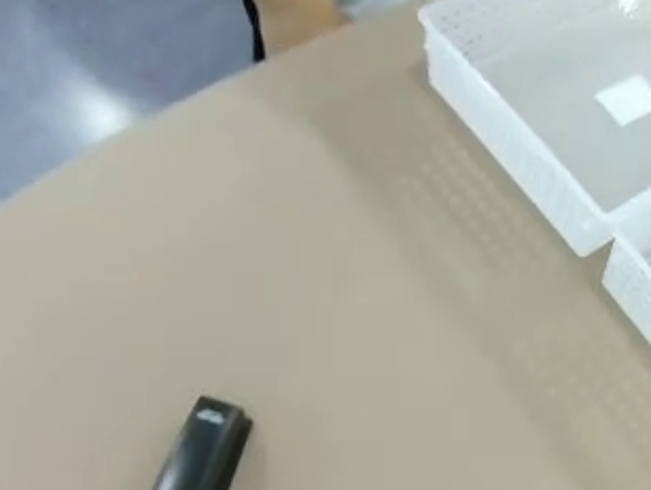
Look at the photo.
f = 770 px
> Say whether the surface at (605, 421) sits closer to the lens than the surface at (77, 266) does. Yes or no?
yes
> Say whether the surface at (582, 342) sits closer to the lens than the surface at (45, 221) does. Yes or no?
yes
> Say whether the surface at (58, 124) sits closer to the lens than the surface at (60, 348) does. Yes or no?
no
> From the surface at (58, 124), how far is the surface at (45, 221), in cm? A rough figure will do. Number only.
136
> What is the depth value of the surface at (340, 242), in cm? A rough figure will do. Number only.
54
